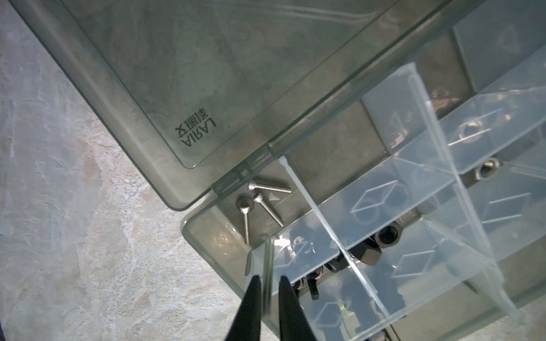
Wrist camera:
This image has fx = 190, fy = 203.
Input: How far should the end effector advance along its axis to be level with the silver nut at x=487, y=171? [inches]
Output: about 3 inches
Input: How should the TCP move vertically in its camera image, up or down, to point straight at the silver nut at x=487, y=171?
Output: up
Input: In this wrist-cam shot, is the silver nut at x=487, y=171 right of the fingers? Yes or no?
Output: yes
Input: On which side, left or right, of the fingers is the thin silver screw at x=246, y=225?
Output: left
Input: Determine if the end effector, advanced 2 inches along its pointing direction, would still be short of the thin silver screw at x=246, y=225. Yes or no?
Output: yes
